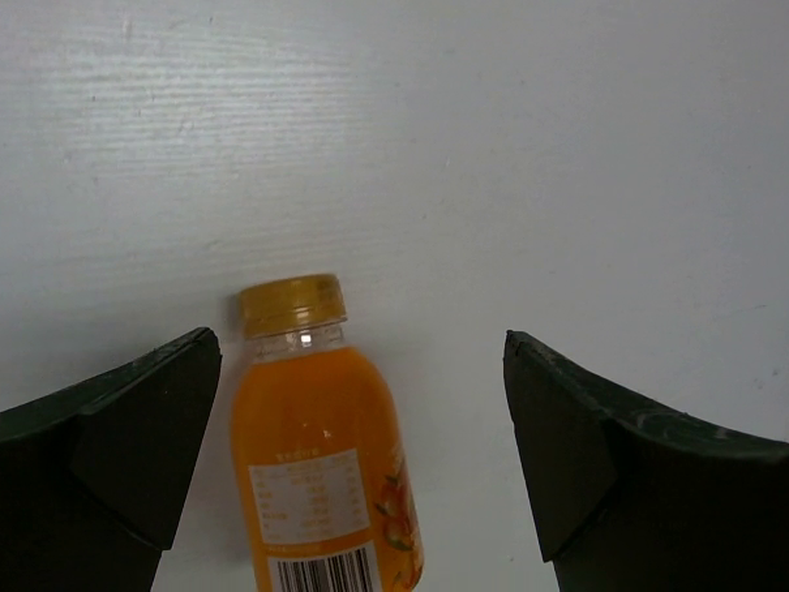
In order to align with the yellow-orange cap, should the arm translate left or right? left
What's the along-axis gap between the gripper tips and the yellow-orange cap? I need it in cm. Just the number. 2.7
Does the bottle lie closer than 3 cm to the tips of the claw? No.
